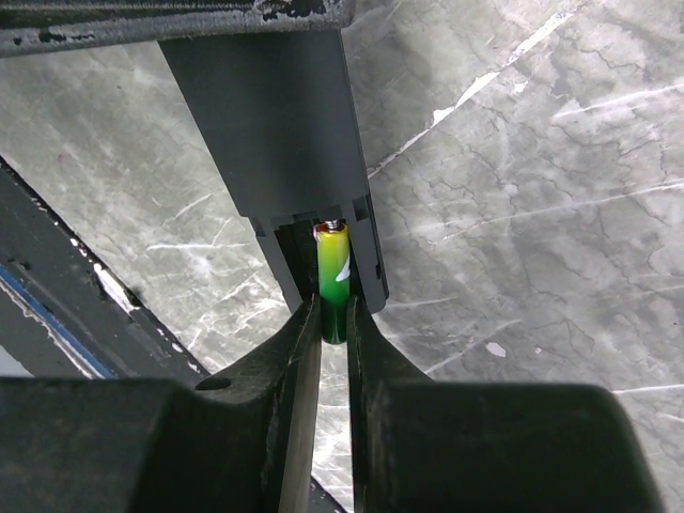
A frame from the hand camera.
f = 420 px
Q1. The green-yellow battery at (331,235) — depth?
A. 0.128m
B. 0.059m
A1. A. 0.128m

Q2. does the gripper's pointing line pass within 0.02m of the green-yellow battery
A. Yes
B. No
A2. B. No

